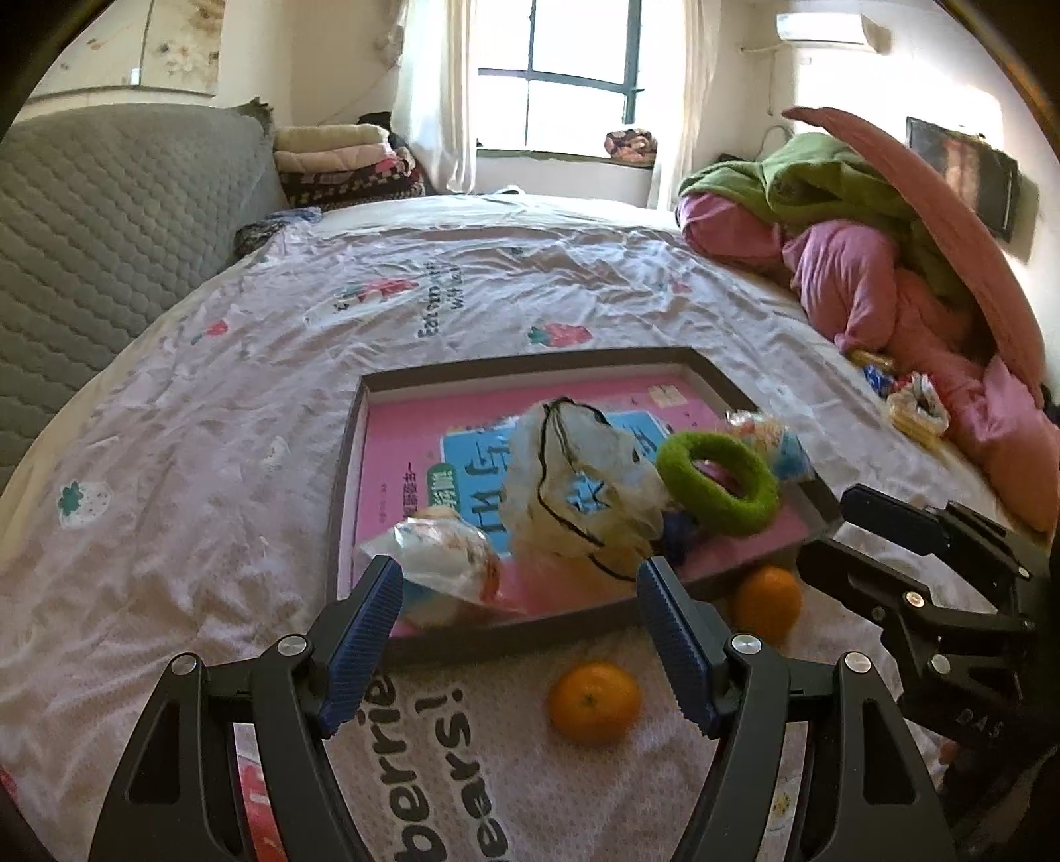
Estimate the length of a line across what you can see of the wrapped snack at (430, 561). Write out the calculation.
Real span ≈ 4.3 cm
Edges: (406, 519), (460, 612)
Span in the image = √((460 − 406)² + (612 − 519)²) = 108 px
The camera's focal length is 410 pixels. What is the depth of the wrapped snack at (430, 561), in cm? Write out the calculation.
Depth = focal length × real span ÷ span in the image = 410 × 4.3 ÷ 108 = 16.3 cm
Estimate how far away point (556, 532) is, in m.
0.188
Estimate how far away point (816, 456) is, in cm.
28.9
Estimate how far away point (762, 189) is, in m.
0.705
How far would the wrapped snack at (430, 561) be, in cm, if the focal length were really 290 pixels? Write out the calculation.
Depth = focal length × real span ÷ span in the image = 290 × 4.3 ÷ 108 = 11.5 cm
